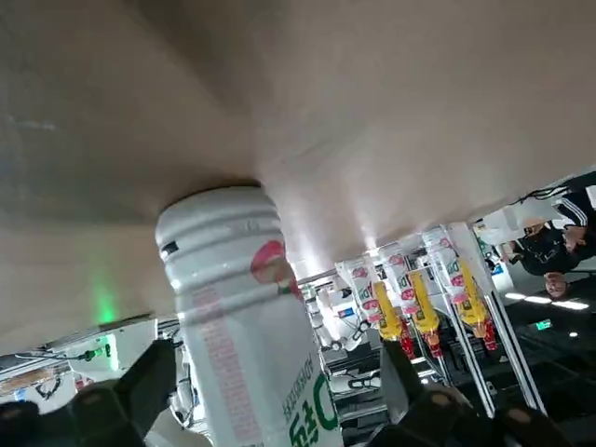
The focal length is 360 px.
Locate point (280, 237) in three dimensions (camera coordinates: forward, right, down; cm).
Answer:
(19.0, -1.0, 0.4)

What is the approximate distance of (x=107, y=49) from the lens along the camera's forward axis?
0.246ft

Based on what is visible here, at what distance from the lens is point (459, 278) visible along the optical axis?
2.988 ft

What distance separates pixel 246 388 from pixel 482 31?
0.16 m

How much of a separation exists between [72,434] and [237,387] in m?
0.08

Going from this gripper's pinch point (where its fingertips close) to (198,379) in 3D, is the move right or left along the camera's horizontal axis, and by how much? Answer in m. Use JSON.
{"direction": "left", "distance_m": 0.037}

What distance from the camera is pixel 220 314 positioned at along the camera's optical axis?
6.26 inches

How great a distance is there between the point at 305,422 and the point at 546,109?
22.1cm

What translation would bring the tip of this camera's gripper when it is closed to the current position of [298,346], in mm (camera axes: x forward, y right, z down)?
(11, 8, 4)

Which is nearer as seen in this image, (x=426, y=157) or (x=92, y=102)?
(x=92, y=102)

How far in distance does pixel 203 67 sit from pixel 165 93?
0.043ft

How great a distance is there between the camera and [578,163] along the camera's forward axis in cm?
53.8

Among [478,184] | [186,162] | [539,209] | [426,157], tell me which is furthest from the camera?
[539,209]

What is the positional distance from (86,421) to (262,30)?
103 mm

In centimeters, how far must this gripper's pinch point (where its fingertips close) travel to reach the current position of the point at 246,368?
1.7

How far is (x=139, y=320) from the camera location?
31.78 inches

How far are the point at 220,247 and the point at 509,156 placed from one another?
0.28 metres

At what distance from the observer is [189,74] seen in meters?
0.09

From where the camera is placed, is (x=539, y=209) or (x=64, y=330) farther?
(x=539, y=209)

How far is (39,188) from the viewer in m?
0.12

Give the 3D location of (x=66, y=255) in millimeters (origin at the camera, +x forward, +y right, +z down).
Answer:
(204, -132, 15)

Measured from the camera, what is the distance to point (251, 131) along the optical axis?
0.13 meters

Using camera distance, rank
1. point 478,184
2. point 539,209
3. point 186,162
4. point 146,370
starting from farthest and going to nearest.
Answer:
point 539,209, point 478,184, point 186,162, point 146,370

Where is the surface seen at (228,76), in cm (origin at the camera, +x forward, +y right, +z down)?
(9.6, -1.9, -4.0)

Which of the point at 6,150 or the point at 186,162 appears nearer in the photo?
the point at 6,150

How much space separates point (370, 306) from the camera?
107.3 cm

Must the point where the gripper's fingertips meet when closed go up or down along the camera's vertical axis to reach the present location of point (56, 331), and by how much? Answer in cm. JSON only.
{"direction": "down", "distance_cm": 11.2}
